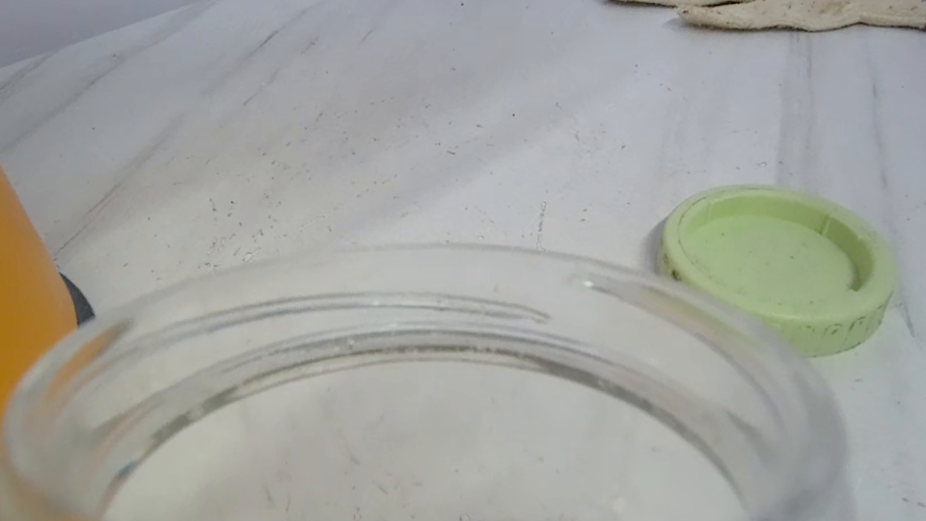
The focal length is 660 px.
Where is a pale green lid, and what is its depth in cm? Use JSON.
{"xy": [768, 247], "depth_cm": 25.9}
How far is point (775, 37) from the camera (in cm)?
41.6
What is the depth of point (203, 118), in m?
0.387
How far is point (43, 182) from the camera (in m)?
0.347
